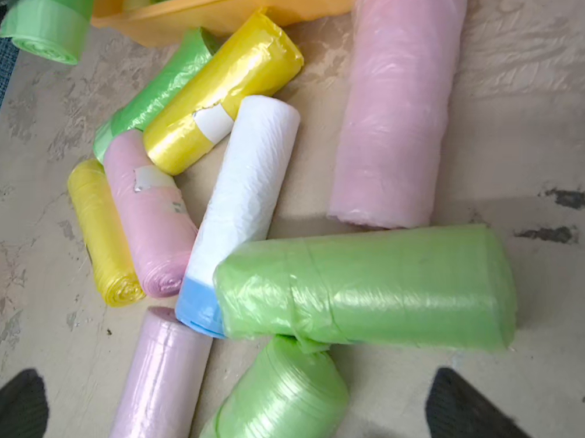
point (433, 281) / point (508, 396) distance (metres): 0.07
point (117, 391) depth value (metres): 0.32
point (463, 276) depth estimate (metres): 0.17
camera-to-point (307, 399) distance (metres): 0.20
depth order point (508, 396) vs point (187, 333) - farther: point (187, 333)
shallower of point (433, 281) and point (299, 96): point (433, 281)
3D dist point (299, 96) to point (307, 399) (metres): 0.19
